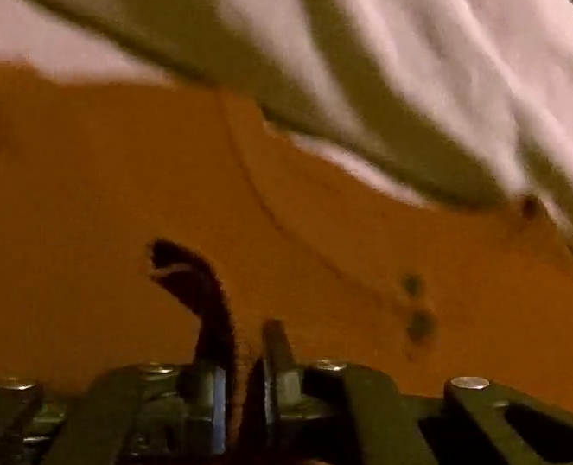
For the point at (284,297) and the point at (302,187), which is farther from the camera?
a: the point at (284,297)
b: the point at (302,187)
b
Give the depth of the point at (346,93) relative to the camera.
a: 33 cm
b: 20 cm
a
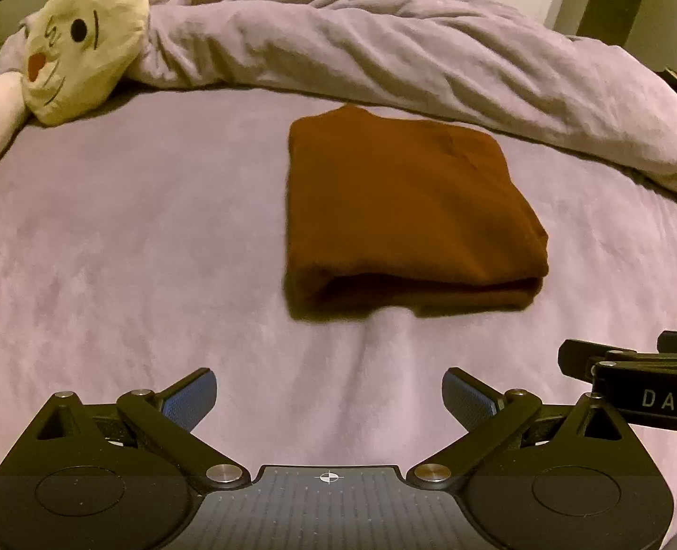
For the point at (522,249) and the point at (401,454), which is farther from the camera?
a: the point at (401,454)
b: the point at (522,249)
b
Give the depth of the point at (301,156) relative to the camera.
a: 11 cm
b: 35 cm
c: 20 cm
b
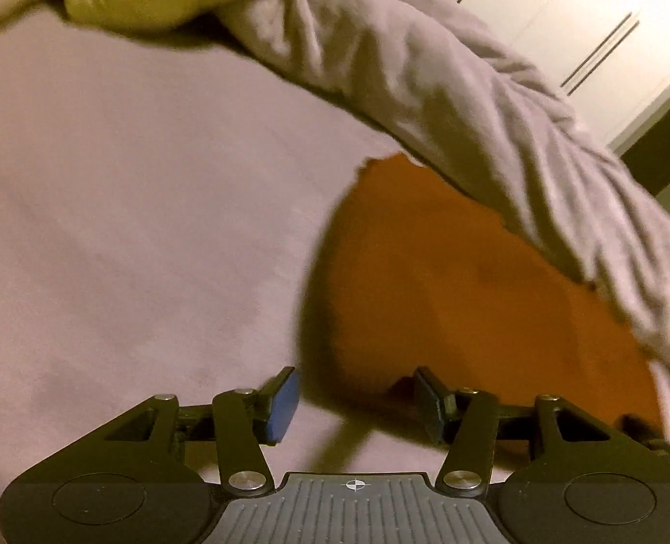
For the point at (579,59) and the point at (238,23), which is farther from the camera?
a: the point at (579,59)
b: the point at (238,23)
a
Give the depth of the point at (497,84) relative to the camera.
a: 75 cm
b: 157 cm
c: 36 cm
c
